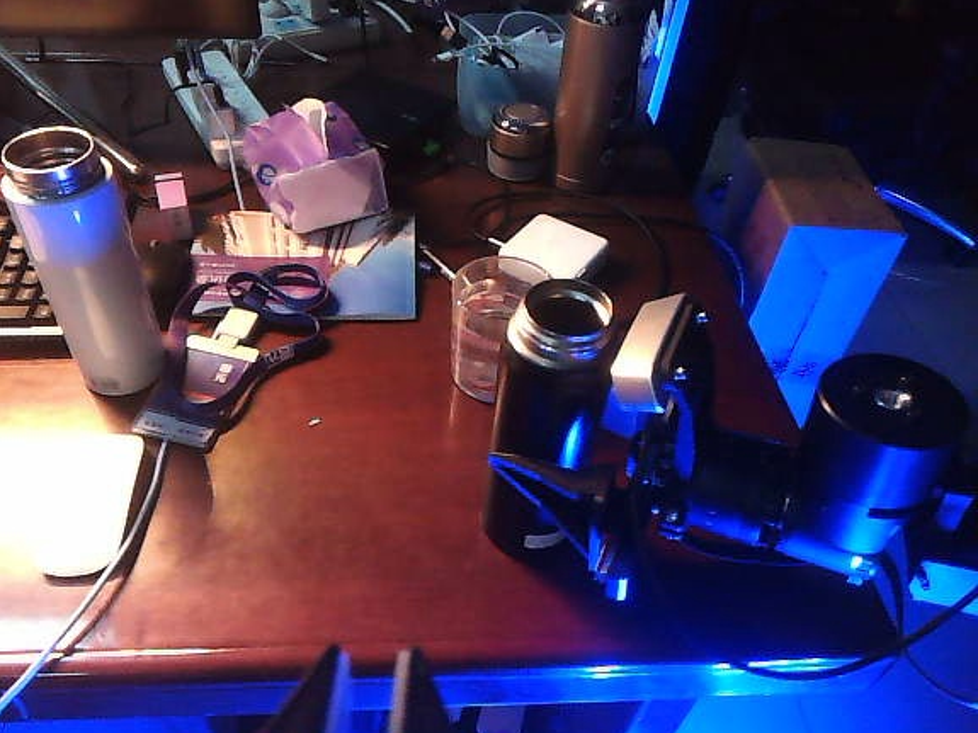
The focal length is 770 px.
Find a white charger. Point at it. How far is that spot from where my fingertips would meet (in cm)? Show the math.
Where the fingertips would meet: at (372, 660), depth ≈ 9.5 cm
White charger: at (551, 247), depth ≈ 72.1 cm
Ahead = object depth - fingertip depth = 72.1 - 9.5 = 62.6 cm
Right of the fingertips ≈ 10.6 cm
Down from the fingertips ≈ -13.4 cm
Distance = √(ahead² + right² + down²) = √(62.6² + 10.6² + (-13.4)²) = 64.9 cm
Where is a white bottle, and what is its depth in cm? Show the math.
Pixel: (82, 264)
Edges: (34, 129), (146, 388)
Apparent size = √((146 - 34)² + (388 - 129)²) = 282 px
Physical size ≈ 20.6 cm
Depth = focal length × physical size / apparent size = 770 × 20.6 / 282 = 56.2 cm
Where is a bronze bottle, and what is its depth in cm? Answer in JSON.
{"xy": [597, 53], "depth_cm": 74.1}
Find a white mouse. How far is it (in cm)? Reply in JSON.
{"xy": [85, 500], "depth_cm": 53.0}
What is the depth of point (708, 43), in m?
1.07
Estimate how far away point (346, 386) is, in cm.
62.4
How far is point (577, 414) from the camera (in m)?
0.42
